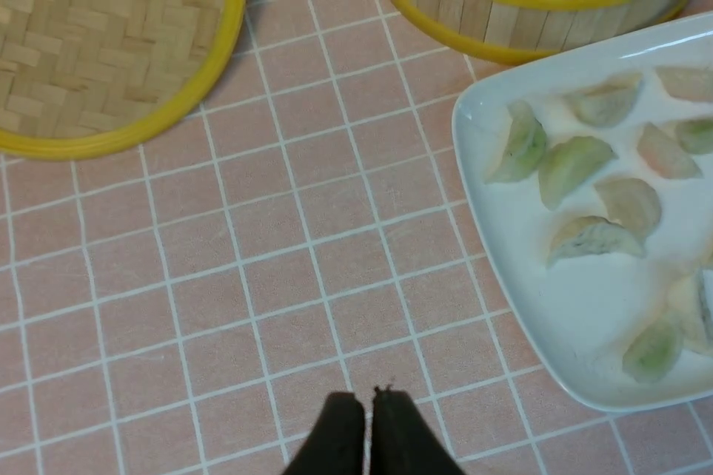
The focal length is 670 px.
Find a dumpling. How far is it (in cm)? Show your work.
Pixel: (574, 160)
Endpoints: (539, 189), (600, 140)
Apparent size = sqrt((600 - 539)^2 + (189 - 140)^2) = 78 px
Physical size ≈ 4.9 cm
Depth = focal length * physical size / apparent size = 670 * 4.9 / 78 = 42.1 cm
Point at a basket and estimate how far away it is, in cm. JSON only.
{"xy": [509, 32], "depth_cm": 44.3}
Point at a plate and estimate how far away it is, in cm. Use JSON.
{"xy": [588, 302], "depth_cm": 40.9}
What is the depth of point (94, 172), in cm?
45.9
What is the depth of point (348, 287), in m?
0.424
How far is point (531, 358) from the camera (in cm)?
40.5
